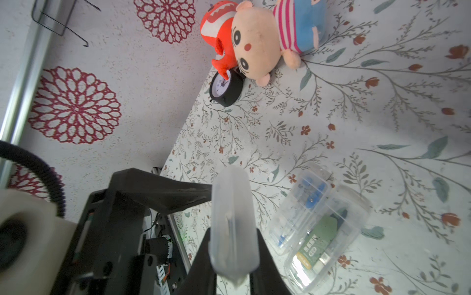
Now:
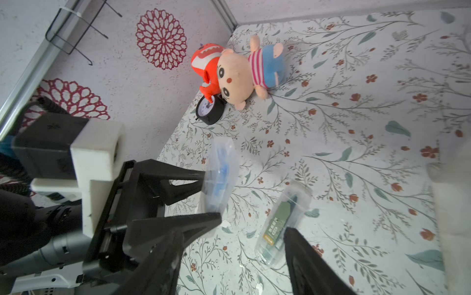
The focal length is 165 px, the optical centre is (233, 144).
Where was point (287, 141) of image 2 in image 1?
[331, 126]
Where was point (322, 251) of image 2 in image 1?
[389, 289]
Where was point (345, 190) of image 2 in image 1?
[434, 206]
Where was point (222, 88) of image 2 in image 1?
[239, 59]
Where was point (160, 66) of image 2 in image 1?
[167, 40]
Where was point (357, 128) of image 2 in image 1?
[460, 105]
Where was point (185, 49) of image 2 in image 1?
[193, 15]
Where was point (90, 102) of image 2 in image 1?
[97, 90]
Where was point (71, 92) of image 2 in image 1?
[76, 80]
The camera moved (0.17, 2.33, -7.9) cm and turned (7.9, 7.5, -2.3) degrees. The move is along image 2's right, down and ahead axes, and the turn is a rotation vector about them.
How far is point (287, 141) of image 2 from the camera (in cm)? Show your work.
In image 1: (331, 126)
Lens distortion: small
With the camera's turn undone = (331, 126) rotated by (-7.9, -7.5, 2.3) degrees = (304, 153)
Disparity in x = 304 - 287 = 17 px
Pixels from centre = 304 - 233 = 71 px
Depth = (focal length × move right - pixels from centre × move ahead) / disparity = (165 × 0.17 - 71 × (-7.9)) / 17 = (28.05 - (-560.9)) / 17 = 588.95 / 17 = 34.6 cm
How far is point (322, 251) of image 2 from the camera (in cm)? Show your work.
In image 1: (389, 289)
Lens distortion: small, but non-square pixels can throw off triangulation
Depth ≈ 25.5 cm
